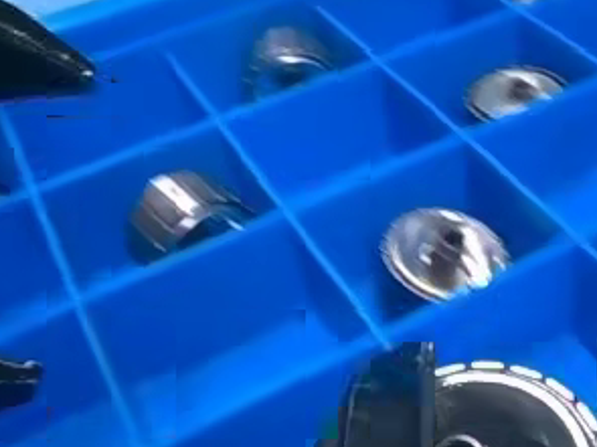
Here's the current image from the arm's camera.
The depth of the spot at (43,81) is 6.6 inches.
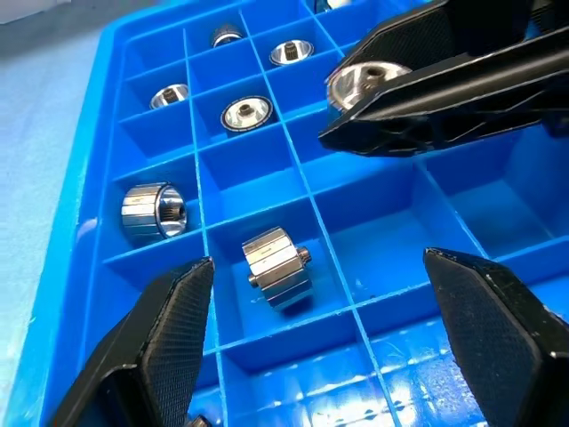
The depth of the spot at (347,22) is 10.1 inches.
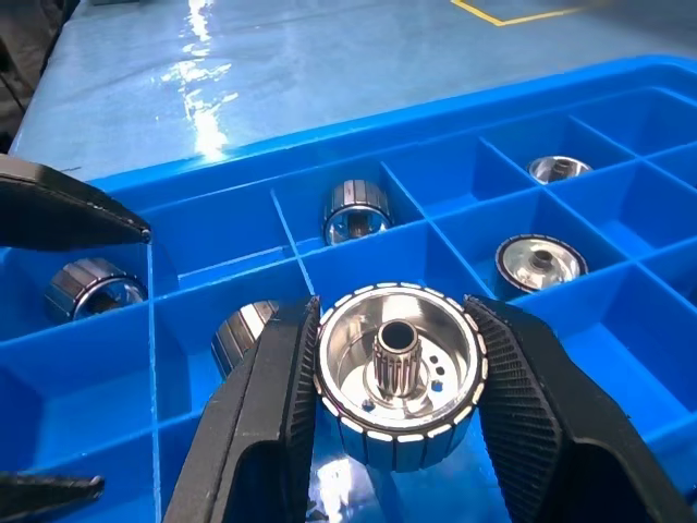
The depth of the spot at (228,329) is 5.7 inches.
